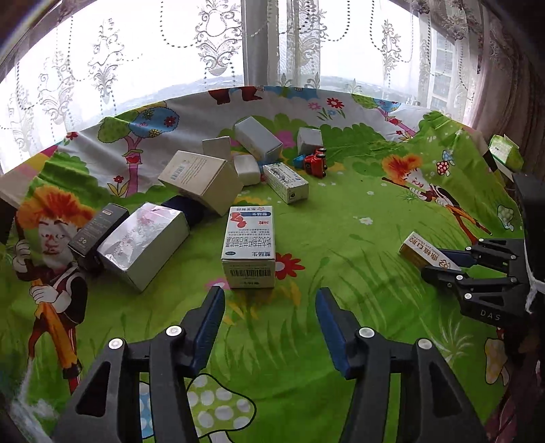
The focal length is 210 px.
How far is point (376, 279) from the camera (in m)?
0.180
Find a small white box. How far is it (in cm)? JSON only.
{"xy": [248, 243], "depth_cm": 15.2}
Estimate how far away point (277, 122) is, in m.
0.373
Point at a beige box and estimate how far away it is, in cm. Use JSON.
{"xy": [211, 180], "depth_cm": 21.1}
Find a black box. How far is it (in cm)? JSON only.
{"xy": [89, 237], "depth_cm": 16.7}
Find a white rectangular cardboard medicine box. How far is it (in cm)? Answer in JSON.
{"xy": [140, 245], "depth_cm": 17.1}
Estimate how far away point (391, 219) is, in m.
0.245
